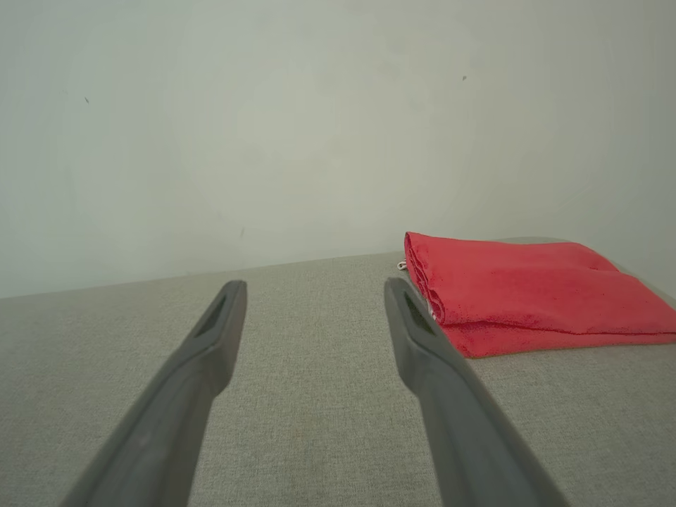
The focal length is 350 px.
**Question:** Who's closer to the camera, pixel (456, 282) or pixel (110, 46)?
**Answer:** Pixel (456, 282)

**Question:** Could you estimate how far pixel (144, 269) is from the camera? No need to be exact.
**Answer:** Approx. 25 inches

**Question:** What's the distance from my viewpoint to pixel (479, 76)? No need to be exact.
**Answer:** Approx. 21 inches

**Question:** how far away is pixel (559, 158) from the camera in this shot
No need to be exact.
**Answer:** Approx. 23 inches

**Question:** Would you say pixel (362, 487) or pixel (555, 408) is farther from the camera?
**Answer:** Pixel (555, 408)

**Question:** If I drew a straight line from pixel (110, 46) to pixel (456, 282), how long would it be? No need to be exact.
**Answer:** Approx. 23 inches

